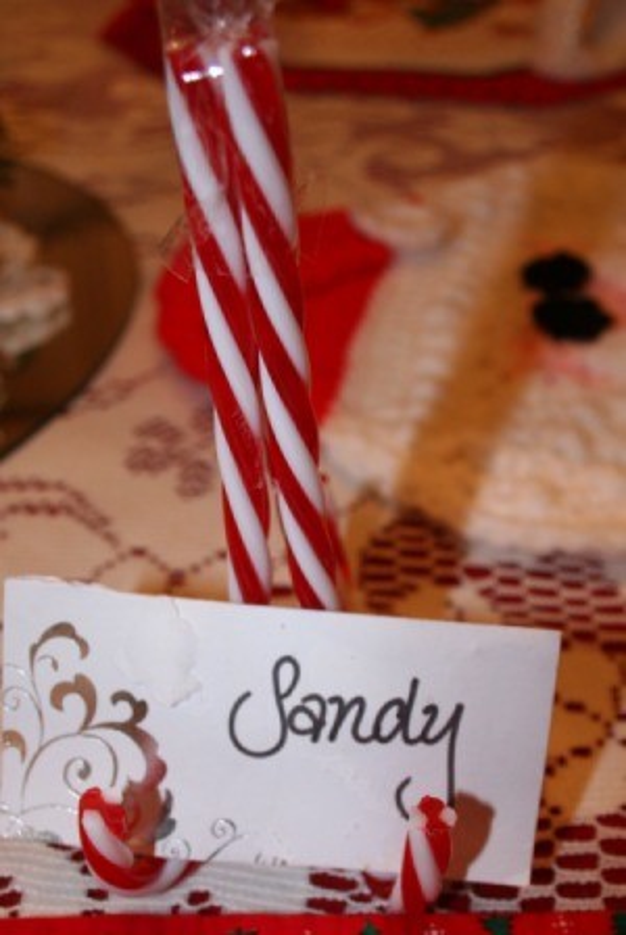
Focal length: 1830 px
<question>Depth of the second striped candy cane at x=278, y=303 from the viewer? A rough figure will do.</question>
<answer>approximately 0.32 m</answer>
